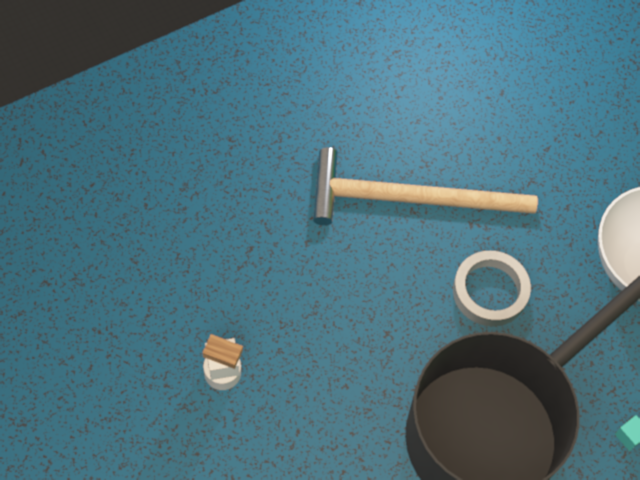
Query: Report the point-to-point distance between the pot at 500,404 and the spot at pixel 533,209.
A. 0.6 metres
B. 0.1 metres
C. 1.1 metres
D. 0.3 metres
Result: D.
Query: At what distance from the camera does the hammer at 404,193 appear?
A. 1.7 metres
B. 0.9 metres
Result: A.
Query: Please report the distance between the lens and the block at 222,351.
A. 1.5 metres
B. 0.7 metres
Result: A.
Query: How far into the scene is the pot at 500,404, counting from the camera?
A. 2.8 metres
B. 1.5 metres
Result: B.
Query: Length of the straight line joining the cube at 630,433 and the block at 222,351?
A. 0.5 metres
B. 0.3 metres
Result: A.
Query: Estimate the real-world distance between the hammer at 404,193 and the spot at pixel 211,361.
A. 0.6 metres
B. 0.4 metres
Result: B.
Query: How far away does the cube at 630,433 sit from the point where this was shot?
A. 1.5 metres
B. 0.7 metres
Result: A.
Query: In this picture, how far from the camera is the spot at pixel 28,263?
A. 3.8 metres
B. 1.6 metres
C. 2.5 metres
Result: B.
